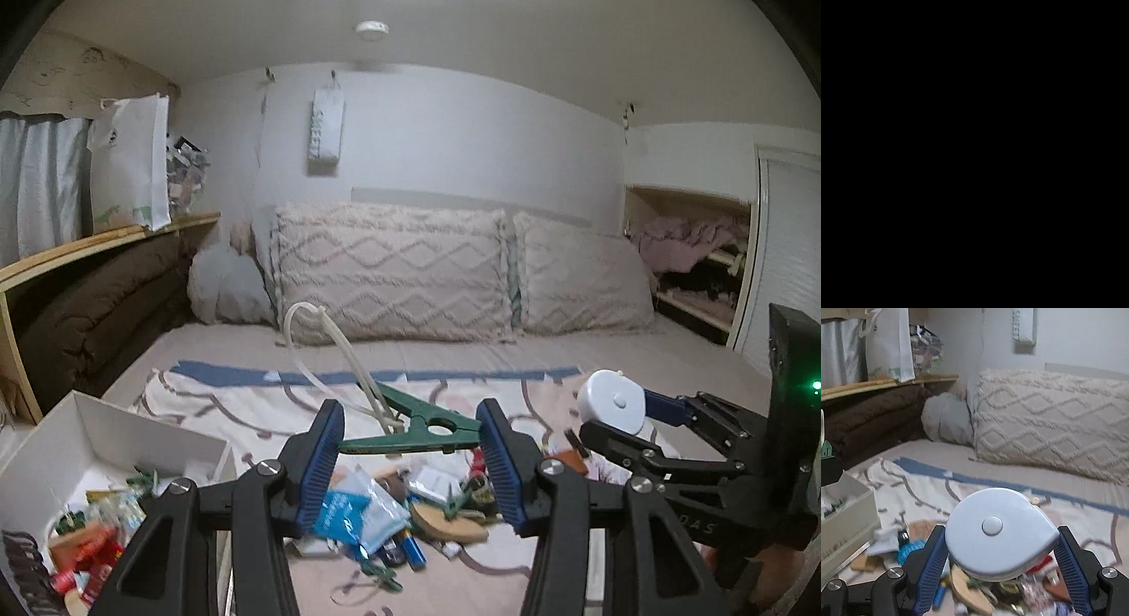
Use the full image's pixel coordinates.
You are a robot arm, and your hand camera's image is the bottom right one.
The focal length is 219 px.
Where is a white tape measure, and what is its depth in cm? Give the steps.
Location: (998, 533)
Edge pixels: (959, 566), (1031, 504)
Size in pixels = √((1031 − 959)² + (566 − 504)²) = 95 px
True size ≈ 4.7 cm
Depth = focal length × true size / size in pixels = 219 × 4.7 / 95 = 10.8 cm
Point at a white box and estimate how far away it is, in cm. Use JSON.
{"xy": [833, 535], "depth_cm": 28.2}
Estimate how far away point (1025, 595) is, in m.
0.28
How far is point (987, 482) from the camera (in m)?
0.61
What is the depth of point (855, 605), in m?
0.06
